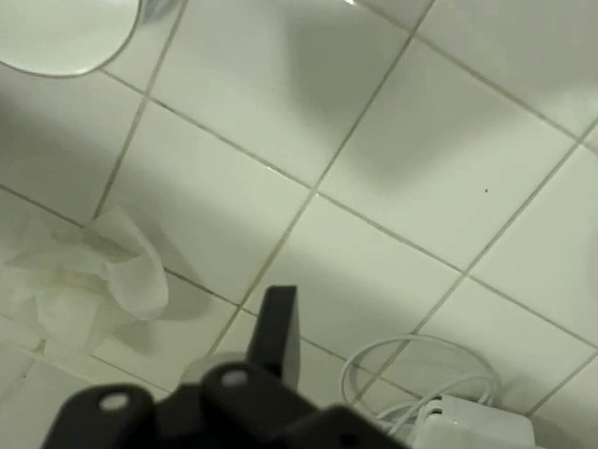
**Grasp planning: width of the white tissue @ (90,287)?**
10.1 centimeters

